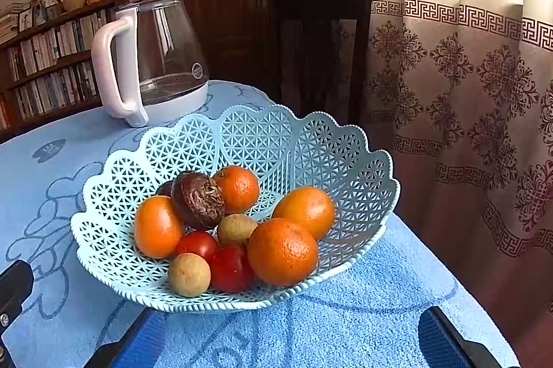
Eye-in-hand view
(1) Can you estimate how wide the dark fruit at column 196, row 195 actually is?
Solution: The dark fruit at column 196, row 195: about 3.2 cm.
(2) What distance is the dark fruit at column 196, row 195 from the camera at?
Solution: The camera is 19.0 cm from the dark fruit at column 196, row 195.
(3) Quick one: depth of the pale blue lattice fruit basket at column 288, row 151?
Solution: The camera is 27.7 cm from the pale blue lattice fruit basket at column 288, row 151.
